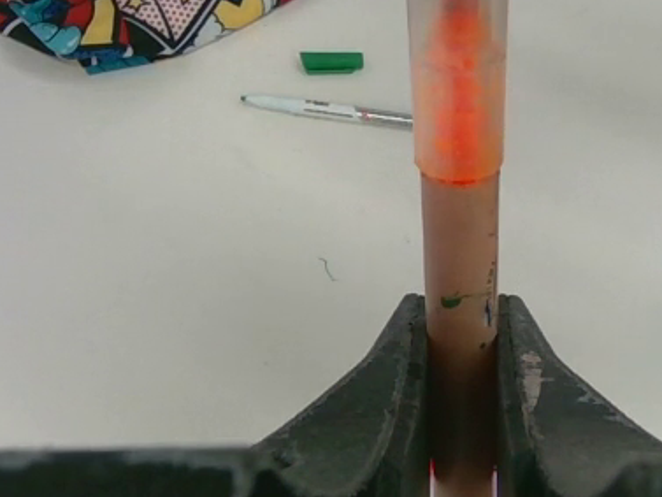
| pixel x=339, y=215 depth (from camera) (centimetres) | 46 |
| pixel x=339, y=215–pixel x=434, y=441 distance (centimetres) | 35 |
| distance camera to pixel x=280, y=185 (centimetres) | 48 |
| camera-to-pixel x=434, y=441 distance (centimetres) | 12 |
